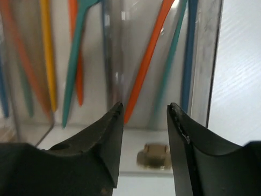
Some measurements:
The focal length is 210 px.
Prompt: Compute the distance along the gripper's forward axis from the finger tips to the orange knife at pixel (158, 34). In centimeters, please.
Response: 8.2cm forward.

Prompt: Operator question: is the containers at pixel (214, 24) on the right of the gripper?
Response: yep

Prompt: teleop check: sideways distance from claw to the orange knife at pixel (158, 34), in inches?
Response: Just about 0.5in to the right.

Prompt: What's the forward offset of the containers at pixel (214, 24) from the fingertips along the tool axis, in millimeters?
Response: Close to 87mm.

